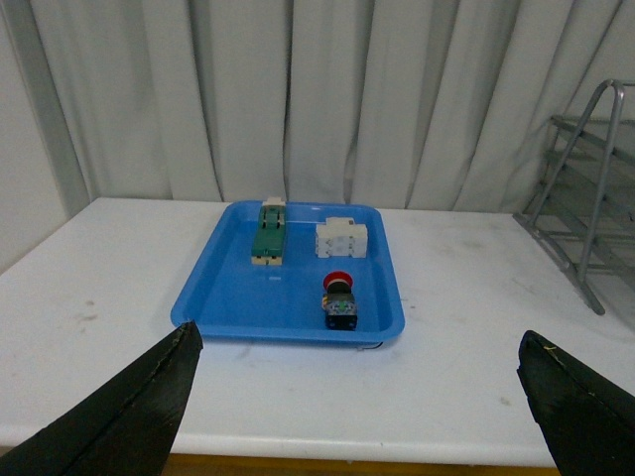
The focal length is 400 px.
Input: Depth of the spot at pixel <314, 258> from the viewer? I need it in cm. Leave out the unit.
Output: 59.7
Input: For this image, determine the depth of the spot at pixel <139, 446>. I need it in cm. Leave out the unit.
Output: 7.5
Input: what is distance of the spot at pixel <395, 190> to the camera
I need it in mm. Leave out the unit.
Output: 722
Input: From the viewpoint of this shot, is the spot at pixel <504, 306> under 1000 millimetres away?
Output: Yes
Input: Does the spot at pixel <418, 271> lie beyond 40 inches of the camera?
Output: No
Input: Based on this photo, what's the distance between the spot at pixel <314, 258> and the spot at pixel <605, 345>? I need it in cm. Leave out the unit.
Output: 38.4
